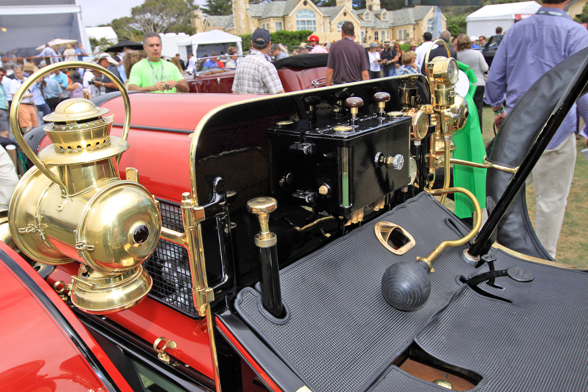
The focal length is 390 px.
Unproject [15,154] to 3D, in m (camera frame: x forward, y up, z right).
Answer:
(3.15, 0.33, -2.25)

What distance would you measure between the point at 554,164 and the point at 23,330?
10.4 feet

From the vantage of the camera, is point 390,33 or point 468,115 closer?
point 468,115

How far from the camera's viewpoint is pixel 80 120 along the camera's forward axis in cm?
104

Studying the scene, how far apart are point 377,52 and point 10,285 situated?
522 inches

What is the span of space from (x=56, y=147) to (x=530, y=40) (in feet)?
10.4

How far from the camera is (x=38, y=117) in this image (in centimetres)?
844

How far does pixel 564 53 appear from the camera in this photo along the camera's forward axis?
2.77 meters

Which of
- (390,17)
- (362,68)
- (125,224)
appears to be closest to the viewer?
(125,224)

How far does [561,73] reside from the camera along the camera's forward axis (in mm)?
1950

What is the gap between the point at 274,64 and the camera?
461cm

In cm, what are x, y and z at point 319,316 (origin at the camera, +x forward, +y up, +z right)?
(141, -44, 9)

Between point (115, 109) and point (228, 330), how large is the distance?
1.43 m

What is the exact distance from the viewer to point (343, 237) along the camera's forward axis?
1747 mm

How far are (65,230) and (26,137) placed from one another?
1.59 meters

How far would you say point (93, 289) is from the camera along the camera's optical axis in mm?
1151

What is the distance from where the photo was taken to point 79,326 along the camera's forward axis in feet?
3.93

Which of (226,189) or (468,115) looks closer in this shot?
(226,189)

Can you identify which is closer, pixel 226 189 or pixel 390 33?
pixel 226 189

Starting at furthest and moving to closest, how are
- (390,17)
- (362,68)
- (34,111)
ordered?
(390,17) → (34,111) → (362,68)

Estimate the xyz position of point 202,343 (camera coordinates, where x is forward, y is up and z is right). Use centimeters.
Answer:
(150, -57, -35)

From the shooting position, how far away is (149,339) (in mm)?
1666

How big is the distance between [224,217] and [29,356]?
0.66 meters
